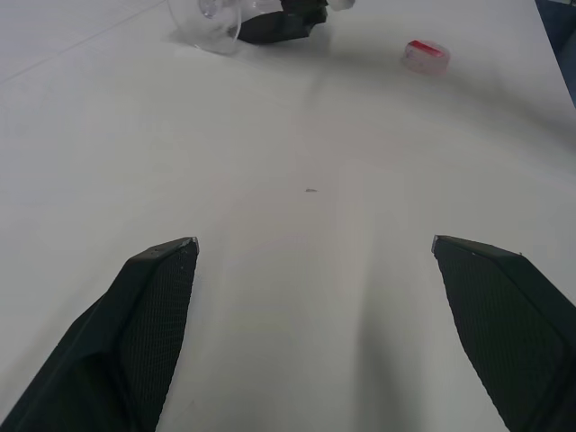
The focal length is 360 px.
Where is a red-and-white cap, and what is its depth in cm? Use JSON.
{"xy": [425, 54], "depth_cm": 31.3}
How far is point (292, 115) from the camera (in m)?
0.245
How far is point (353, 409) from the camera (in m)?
0.124
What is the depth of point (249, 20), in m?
0.304
